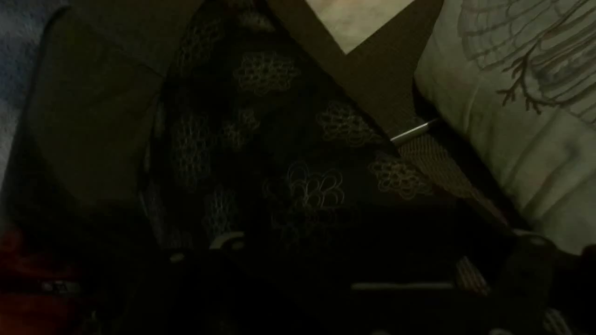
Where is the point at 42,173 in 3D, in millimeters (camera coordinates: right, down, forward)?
(-527, 8, 699)

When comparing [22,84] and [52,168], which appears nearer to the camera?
[52,168]

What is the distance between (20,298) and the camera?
788 mm

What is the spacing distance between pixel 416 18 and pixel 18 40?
1.153m

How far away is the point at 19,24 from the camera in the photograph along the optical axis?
100.4 cm

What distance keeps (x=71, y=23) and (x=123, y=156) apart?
239 mm

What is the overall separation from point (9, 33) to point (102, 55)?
2.374ft

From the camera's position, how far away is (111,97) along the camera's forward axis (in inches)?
23.93

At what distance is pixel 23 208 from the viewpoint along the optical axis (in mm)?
743

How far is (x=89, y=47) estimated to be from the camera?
1.886 feet

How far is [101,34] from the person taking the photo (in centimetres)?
56.3

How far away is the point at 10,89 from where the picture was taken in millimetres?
1089

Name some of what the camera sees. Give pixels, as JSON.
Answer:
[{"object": "thin pale stick", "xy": [414, 132]}]

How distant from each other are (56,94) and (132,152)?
163 mm

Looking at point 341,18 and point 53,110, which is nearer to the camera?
point 341,18

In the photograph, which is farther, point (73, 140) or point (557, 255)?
point (73, 140)

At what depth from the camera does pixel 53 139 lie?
66.2cm

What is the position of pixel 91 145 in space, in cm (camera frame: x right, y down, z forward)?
(-40.2, -4.6, 65.7)
